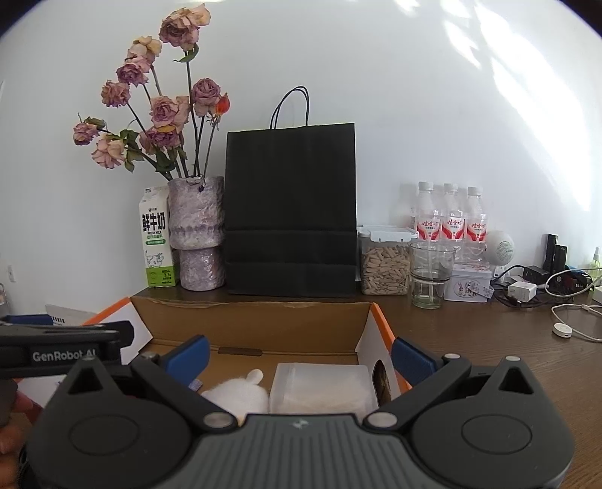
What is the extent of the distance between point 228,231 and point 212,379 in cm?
32.0

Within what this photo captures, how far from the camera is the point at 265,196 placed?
514 millimetres

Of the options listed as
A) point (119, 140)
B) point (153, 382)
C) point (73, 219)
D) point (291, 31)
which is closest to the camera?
point (153, 382)

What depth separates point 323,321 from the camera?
1.069 feet

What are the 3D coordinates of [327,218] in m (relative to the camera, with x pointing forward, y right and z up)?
(0.500, 0.047, 0.096)

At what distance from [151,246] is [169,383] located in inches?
23.66

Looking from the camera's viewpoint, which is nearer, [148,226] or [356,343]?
[356,343]

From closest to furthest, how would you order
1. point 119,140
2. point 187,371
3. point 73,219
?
point 187,371
point 119,140
point 73,219

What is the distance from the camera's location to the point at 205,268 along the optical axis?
0.574 m

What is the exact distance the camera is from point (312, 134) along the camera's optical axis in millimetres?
474

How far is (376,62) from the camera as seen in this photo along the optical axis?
495mm

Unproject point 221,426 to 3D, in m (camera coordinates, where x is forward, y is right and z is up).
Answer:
(0.053, -0.018, -0.034)

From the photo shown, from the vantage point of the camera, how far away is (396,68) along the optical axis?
0.494 meters

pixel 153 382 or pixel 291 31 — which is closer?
pixel 153 382

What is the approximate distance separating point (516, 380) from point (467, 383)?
18mm

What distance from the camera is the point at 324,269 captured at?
524mm

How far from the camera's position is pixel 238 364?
319mm

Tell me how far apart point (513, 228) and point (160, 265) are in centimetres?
86.7

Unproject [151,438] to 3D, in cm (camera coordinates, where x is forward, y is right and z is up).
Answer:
(4.5, -3.1, -3.5)

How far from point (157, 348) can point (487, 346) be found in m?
0.464

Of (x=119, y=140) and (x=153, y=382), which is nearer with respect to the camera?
(x=153, y=382)

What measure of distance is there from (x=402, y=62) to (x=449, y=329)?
1.924 ft

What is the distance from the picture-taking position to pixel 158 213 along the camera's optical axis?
0.563 m
